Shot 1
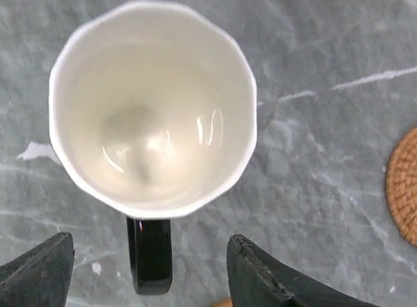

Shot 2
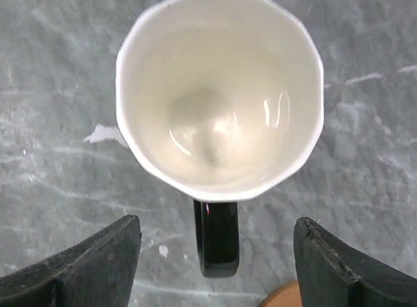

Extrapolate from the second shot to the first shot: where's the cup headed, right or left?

left

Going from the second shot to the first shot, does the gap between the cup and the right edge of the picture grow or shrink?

grow

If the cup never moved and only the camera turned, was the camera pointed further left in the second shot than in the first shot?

yes

